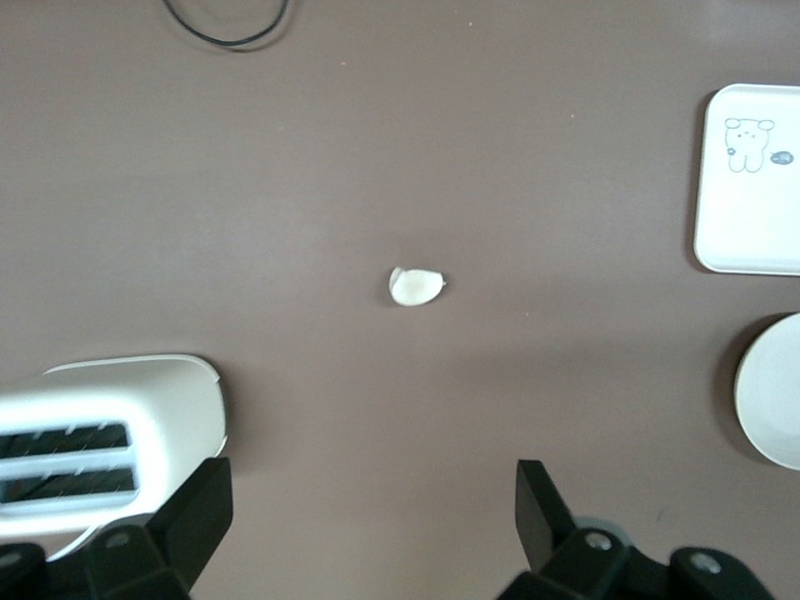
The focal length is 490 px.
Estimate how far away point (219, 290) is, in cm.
57.6
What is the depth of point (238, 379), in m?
0.585
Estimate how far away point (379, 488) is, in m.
0.601
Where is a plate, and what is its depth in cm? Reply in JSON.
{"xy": [748, 199], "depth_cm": 58.5}
